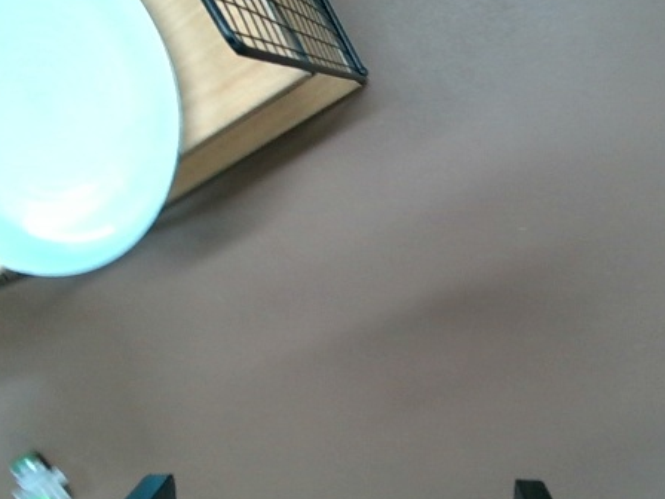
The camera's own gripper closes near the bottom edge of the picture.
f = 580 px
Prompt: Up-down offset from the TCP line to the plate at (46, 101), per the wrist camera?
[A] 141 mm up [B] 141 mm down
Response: A

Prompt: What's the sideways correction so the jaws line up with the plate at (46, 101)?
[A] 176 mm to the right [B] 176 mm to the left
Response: B

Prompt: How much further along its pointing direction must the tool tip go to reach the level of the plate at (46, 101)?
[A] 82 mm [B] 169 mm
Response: B

